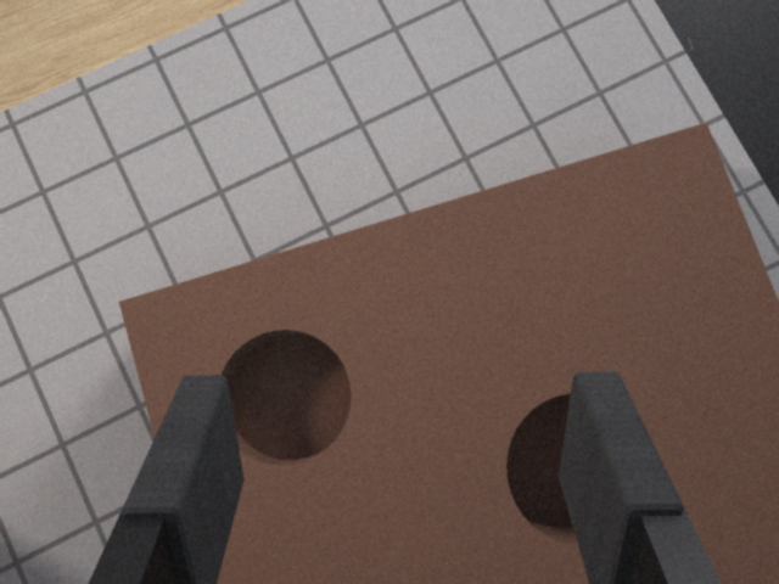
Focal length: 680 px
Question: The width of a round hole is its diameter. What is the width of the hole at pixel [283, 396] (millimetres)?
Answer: 42 millimeters

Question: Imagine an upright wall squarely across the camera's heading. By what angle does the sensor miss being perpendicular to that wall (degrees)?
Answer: 9 degrees

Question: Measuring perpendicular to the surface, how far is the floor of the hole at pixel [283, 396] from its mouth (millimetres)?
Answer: 17 millimeters

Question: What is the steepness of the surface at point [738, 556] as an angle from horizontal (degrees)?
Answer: 0 degrees

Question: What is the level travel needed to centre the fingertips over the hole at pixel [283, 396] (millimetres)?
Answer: 33 millimeters

